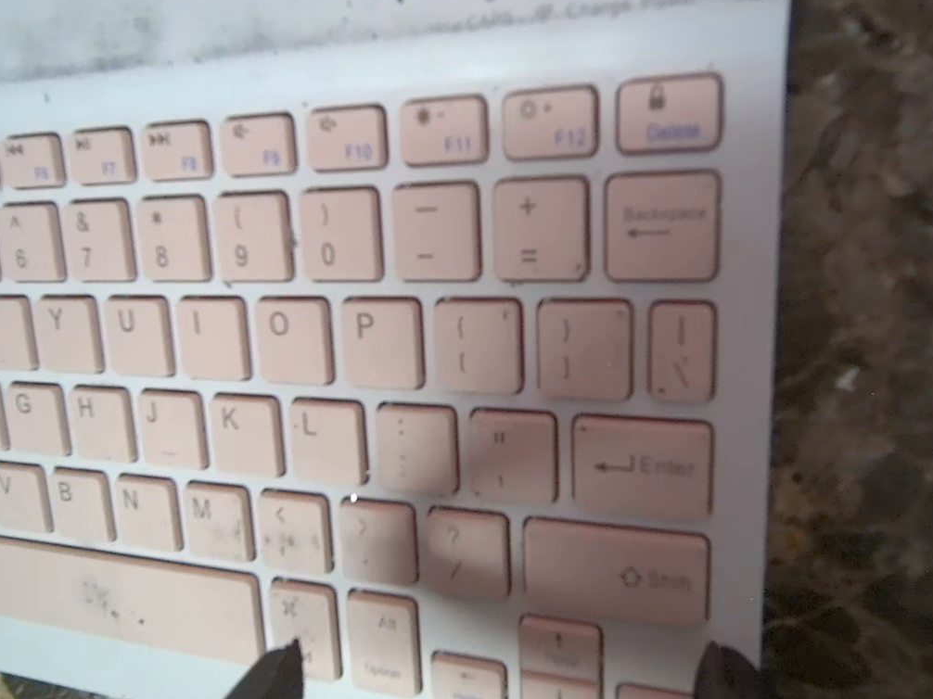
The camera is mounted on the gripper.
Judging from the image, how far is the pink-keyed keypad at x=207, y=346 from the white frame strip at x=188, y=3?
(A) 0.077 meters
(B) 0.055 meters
(B) 0.055 meters
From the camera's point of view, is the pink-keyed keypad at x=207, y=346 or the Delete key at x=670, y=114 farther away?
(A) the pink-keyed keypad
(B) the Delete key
(A) the pink-keyed keypad
